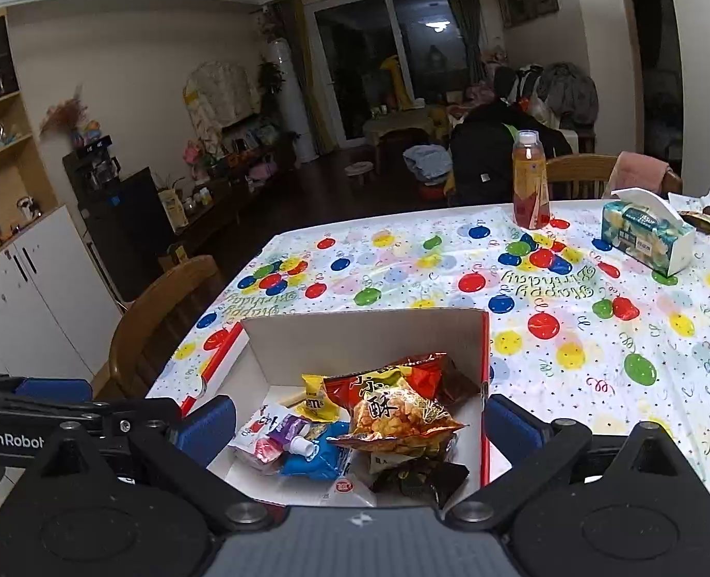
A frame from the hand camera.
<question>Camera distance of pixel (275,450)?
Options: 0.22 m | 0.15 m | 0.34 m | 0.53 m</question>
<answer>0.34 m</answer>
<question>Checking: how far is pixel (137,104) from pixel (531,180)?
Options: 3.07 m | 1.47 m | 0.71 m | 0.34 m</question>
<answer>3.07 m</answer>
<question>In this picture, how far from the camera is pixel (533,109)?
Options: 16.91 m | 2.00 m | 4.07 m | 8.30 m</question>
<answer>2.00 m</answer>
